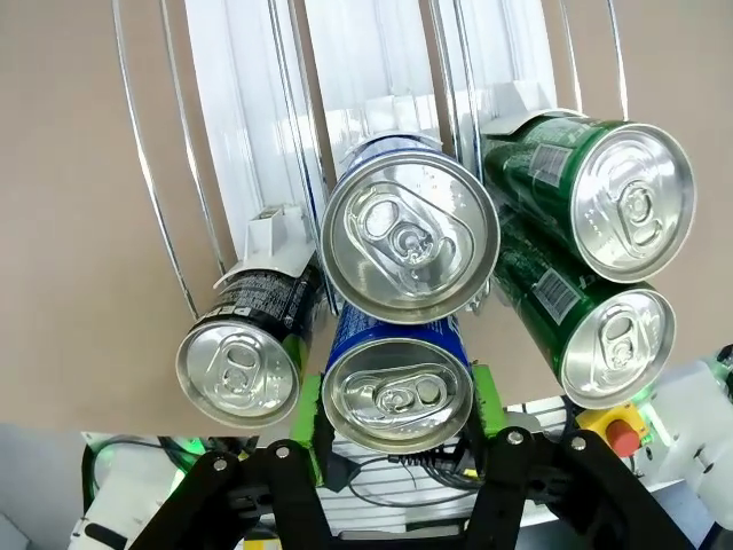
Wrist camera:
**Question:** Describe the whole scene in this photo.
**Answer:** Several drink cans sit in a rack with metal rails and white plastic pushers, with their tops facing the camera. A black gripper with green finger pads reaches in around one of the cans. Cables and other equipment can be seen near the bottom of the picture.

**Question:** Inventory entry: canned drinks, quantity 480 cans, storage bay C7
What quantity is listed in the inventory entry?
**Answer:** 480 cans

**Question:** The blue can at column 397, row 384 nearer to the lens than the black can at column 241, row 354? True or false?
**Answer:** True.

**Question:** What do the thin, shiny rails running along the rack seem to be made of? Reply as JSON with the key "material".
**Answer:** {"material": "metal"}

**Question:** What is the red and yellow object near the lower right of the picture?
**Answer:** A red push button on a yellow base

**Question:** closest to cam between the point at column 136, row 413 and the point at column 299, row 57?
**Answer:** Of the point at column 136, row 413 and the point at column 299, row 57, the shallower in depth is the point at column 299, row 57.

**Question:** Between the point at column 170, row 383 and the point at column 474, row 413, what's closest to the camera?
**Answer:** Looking at the point at column 170, row 383 and the point at column 474, row 413, what sits nearer the lens is the point at column 474, row 413.

